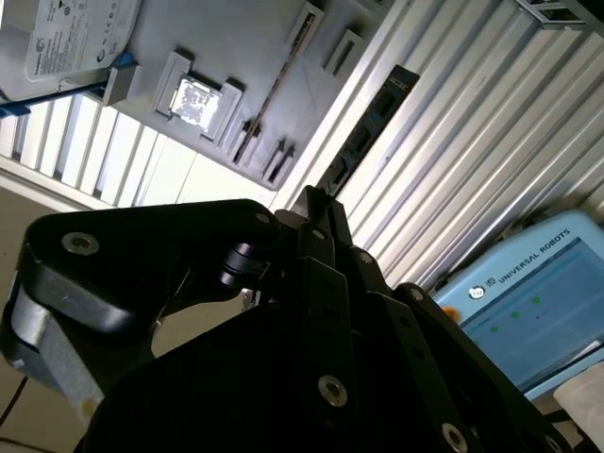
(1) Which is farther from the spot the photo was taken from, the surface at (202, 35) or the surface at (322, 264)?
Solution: The surface at (202, 35)
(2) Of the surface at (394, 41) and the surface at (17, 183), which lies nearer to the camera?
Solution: The surface at (394, 41)
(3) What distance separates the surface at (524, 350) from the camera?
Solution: Around 43.9 centimetres
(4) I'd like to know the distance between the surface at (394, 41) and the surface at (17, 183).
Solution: Around 38.5 centimetres
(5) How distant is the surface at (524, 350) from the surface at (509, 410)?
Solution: Around 43.5 centimetres
